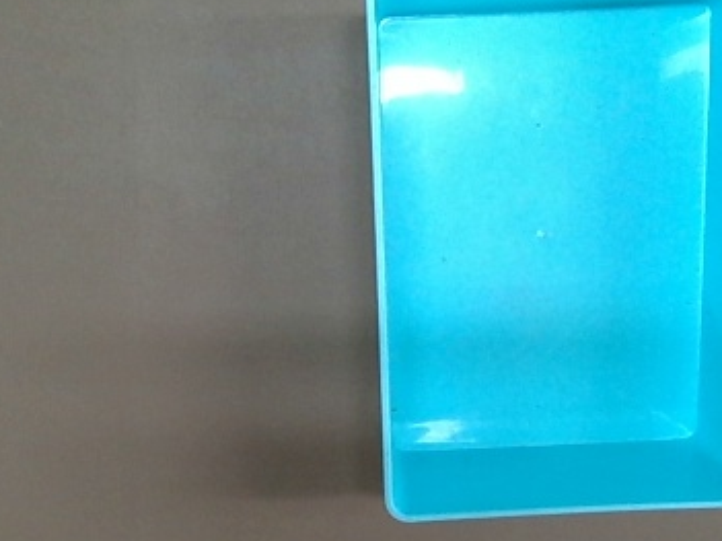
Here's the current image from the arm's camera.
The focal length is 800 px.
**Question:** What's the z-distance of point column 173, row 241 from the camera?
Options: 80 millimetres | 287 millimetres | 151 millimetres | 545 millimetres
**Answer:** 545 millimetres

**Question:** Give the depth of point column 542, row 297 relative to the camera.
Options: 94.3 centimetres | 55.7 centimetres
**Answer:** 55.7 centimetres

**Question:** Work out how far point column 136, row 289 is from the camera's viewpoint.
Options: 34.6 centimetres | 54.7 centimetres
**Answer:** 54.7 centimetres

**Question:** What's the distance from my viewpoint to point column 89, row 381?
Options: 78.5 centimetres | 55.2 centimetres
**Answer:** 55.2 centimetres

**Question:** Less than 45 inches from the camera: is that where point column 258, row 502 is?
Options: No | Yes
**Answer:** Yes

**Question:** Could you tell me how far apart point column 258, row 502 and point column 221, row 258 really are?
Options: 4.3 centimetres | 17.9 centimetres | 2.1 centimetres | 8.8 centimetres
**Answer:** 17.9 centimetres

